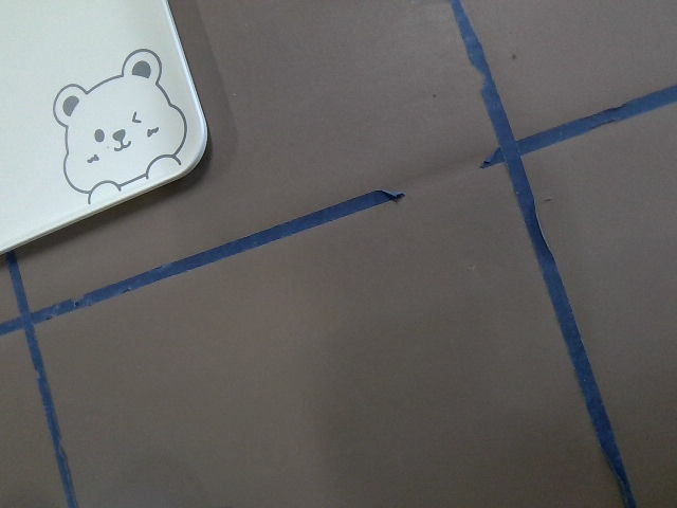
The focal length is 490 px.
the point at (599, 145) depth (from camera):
31 centimeters.
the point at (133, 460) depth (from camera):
38 centimeters.
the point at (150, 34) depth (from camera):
38 centimeters.
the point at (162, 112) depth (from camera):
37 centimeters.
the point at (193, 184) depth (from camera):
37 centimeters.
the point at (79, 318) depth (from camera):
39 centimeters.
